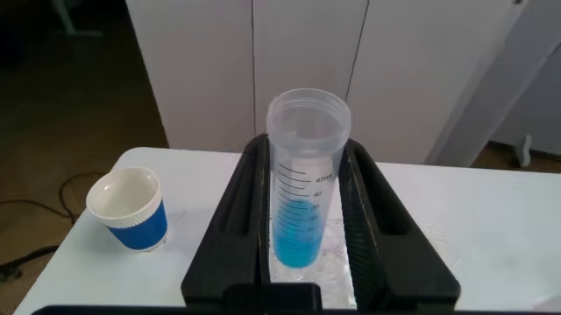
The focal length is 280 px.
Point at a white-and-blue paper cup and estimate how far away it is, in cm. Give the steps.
Position in the image: (124, 199)
Endpoints: (105, 176), (166, 236)
Size in the image = √((166 − 105)² + (236 − 176)²) = 86 px
True size ≈ 10.7 cm
Depth = focal length × true size ÷ size in the image = 280 × 10.7 ÷ 86 = 34.8 cm
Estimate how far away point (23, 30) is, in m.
2.421
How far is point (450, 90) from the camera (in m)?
0.903
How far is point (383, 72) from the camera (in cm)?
100.6
